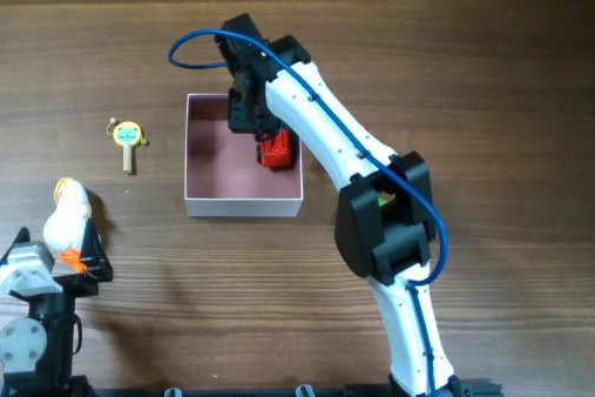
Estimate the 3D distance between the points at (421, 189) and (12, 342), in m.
0.467
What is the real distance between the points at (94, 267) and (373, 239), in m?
0.361
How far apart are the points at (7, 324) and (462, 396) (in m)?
0.568
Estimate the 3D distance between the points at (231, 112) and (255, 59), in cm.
18.7
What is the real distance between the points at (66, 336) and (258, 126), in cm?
41.2
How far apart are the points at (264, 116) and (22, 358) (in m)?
0.453
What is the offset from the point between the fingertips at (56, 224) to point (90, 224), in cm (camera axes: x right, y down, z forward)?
5.2, 0.0, -1.7
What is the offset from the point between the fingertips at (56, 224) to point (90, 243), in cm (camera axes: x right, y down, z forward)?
6.0, 2.3, -4.9
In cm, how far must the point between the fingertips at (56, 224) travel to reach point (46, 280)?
9.2
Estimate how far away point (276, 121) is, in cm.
82.7
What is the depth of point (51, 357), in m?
0.614
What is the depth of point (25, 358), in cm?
58.2
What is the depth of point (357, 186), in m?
0.533
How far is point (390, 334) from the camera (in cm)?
66.4
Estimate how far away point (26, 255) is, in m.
0.754
